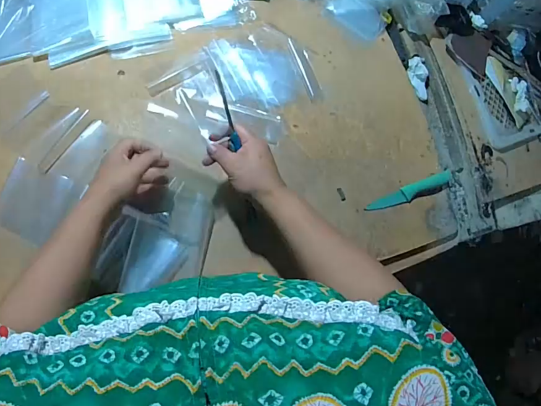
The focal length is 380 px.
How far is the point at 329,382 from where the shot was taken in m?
0.225

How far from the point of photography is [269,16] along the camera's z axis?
63.3cm

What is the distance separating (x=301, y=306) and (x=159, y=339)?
0.102 m

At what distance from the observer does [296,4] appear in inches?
25.65

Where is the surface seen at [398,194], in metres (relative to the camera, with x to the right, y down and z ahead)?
(0.212, -0.008, 0.602)

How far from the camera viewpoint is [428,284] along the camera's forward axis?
146.6 cm

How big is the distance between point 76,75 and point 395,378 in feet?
1.967

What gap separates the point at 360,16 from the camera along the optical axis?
66.8cm

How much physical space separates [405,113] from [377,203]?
18.7cm

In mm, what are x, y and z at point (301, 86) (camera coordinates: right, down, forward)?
(56, -188, 609)

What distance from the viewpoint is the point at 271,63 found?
1.976ft

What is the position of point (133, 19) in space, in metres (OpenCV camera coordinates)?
(-0.216, -0.304, 0.547)

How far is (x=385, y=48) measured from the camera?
0.675 m

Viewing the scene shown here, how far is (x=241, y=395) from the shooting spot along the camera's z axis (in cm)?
21.5

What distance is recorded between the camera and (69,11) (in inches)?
21.18

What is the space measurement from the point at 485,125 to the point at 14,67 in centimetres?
88.4

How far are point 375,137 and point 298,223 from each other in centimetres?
27.6
